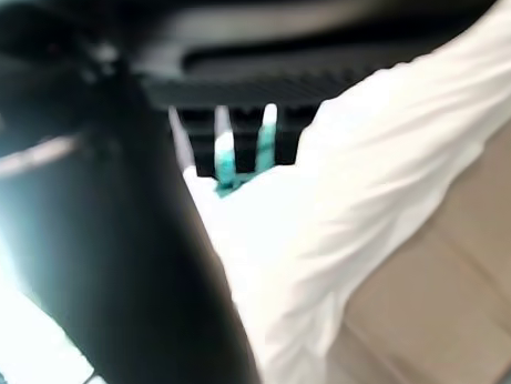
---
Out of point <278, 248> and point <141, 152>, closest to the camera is point <141, 152>.
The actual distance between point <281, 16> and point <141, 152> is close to 3.3 centimeters.
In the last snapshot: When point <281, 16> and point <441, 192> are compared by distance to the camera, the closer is point <281, 16>.
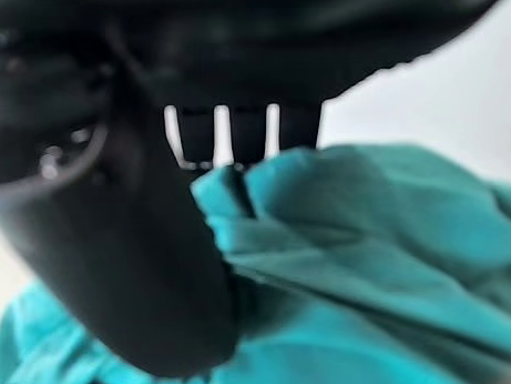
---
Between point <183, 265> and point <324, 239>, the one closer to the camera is point <183, 265>.
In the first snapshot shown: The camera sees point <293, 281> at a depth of 44.8 centimeters.
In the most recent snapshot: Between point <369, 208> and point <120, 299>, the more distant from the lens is point <369, 208>.
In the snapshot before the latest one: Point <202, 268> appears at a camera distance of 6.7 centimeters.
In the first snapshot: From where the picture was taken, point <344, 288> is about 43.3 centimeters away.
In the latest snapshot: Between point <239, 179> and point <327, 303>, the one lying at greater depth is point <239, 179>.
